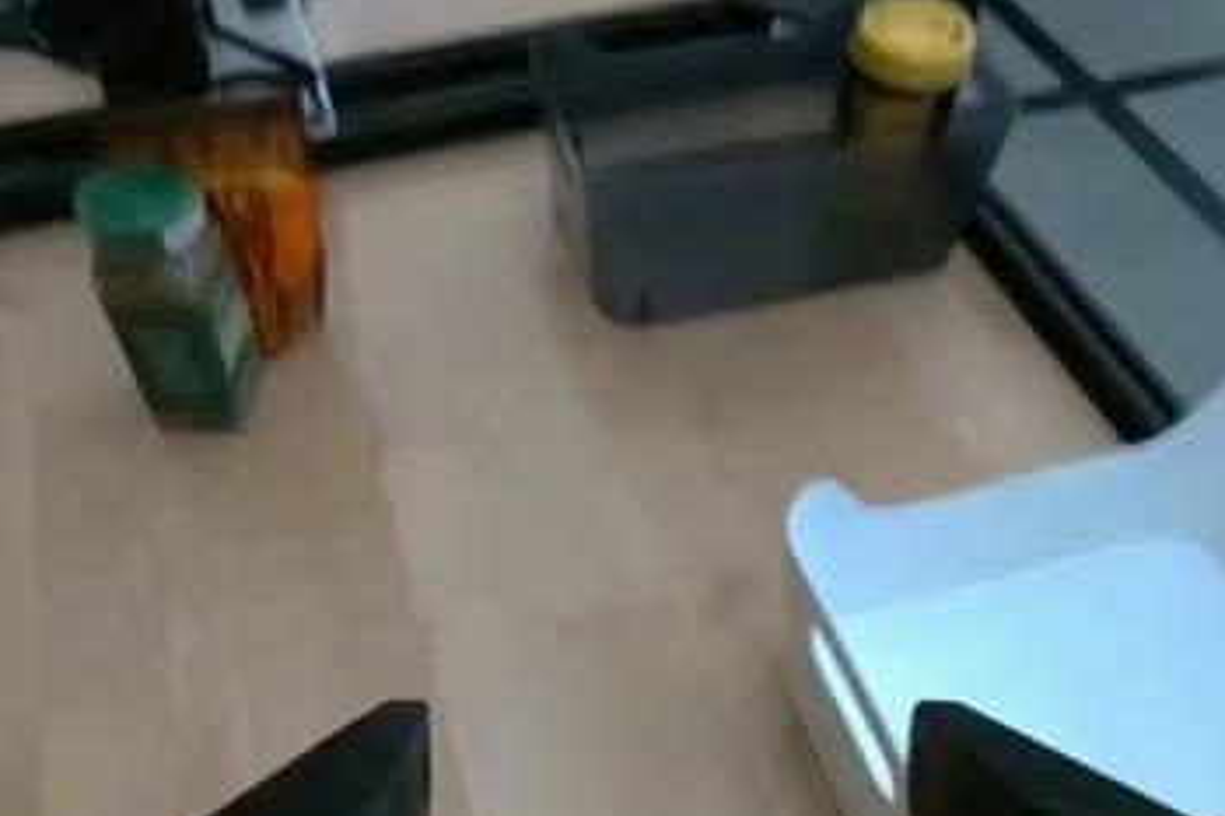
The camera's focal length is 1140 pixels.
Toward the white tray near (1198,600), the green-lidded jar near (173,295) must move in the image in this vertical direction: down.
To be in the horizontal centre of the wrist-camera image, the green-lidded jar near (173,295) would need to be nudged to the right.
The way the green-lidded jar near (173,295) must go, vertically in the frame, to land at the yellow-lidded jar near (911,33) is up.
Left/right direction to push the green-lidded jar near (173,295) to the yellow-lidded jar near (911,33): right.
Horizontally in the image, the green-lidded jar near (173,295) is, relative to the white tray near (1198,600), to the left.
